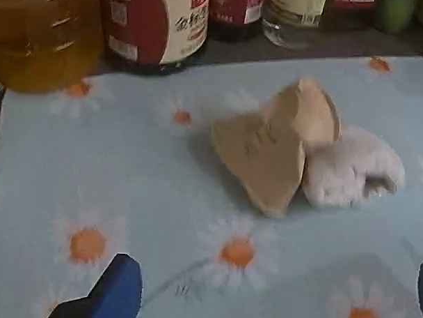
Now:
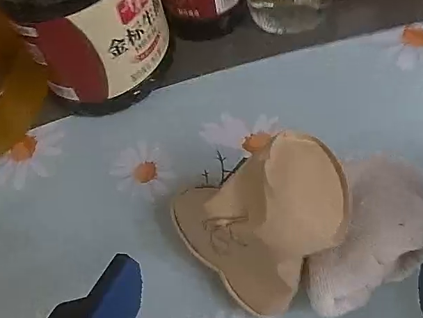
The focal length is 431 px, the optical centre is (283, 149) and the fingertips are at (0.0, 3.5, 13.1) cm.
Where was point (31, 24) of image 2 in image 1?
out of view
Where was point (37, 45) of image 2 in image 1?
[127, 6]
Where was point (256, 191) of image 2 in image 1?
[289, 101]
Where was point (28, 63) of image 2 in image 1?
[98, 25]
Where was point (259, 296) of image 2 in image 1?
[270, 190]
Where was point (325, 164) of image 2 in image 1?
[326, 106]
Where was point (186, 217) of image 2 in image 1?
[223, 133]
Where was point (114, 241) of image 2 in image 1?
[152, 163]
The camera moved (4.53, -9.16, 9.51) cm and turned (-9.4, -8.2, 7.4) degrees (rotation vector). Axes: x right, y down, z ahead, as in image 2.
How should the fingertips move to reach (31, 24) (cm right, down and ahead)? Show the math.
In image 1: out of view, so can't triangulate
Depth ≈ 20.3 cm
Right of the camera ≈ -14.0 cm
Down from the camera ≈ -7.0 cm
Offset = (right, down, depth) - fingertips = (-14.0, -7.0, 20.3) - (0.0, 3.5, 13.1) = (-14.0, -10.5, 7.2) cm
Between the fingers? no
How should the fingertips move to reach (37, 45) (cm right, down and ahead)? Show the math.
In image 1: (127, 6)
Lens distortion: too large to triangulate
Depth ≈ 21.9 cm
Right of the camera ≈ -14.5 cm
Down from the camera ≈ -6.1 cm
Offset = (right, down, depth) - fingertips = (-14.5, -6.1, 21.9) - (0.0, 3.5, 13.1) = (-14.5, -9.6, 8.8) cm
Between the fingers? no
